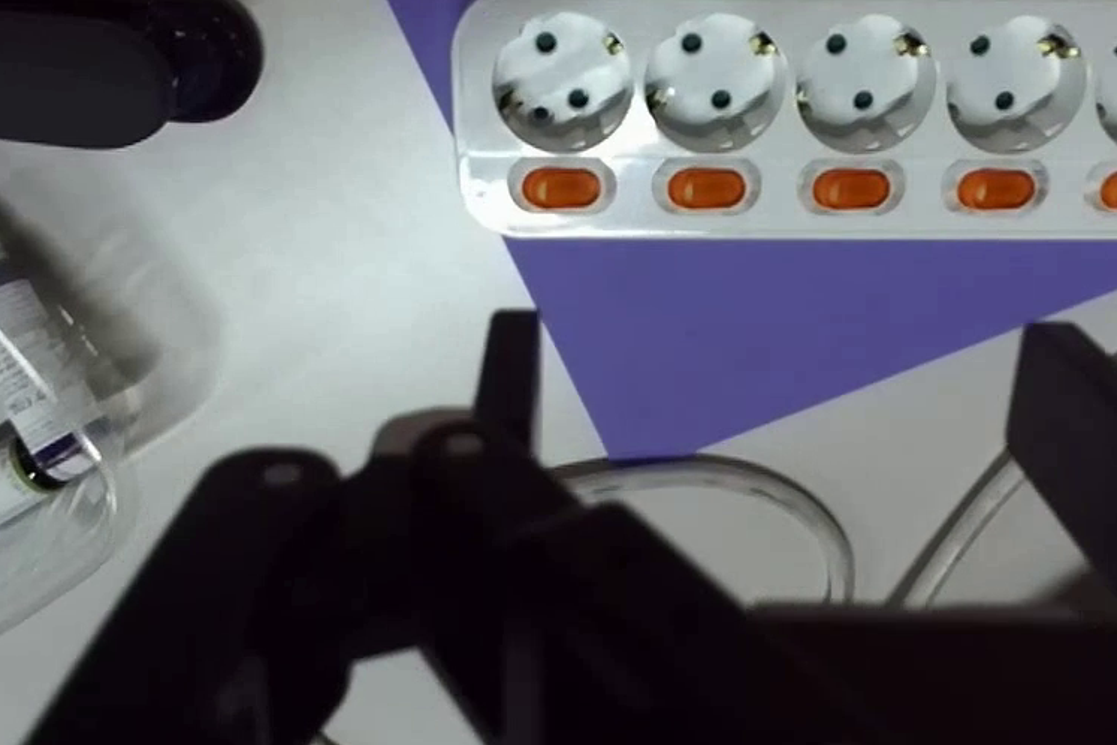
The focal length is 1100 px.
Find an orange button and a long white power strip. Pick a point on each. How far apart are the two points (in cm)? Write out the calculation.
Orange button: at (848, 189), depth ~ 31.5 cm
Long white power strip: at (841, 109), depth ~ 32.2 cm
Difference across the image ~ 2.4 cm
Depth difference = 32.2 - 31.5 = 0.7 cm
Distance = sqrt(difference across the image**2 + depth difference**2) = sqrt(2.4**2 + 0.7**2) = 2.5 cm
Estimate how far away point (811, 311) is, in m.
0.372
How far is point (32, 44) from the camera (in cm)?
28.0
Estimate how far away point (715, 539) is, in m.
0.405
